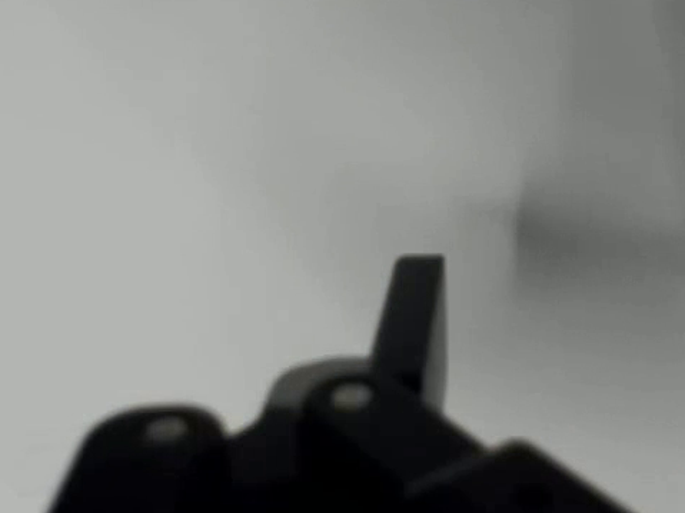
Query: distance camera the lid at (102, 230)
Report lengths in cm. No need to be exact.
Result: About 21 cm from the camera.
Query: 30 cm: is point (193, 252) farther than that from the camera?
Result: no
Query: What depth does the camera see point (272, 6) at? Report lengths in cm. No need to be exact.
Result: It's about 18 cm away.
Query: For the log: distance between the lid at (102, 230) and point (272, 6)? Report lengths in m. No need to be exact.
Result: It's about 0.06 m.
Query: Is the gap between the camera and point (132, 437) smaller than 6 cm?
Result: no
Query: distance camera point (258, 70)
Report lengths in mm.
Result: That's 184 mm.
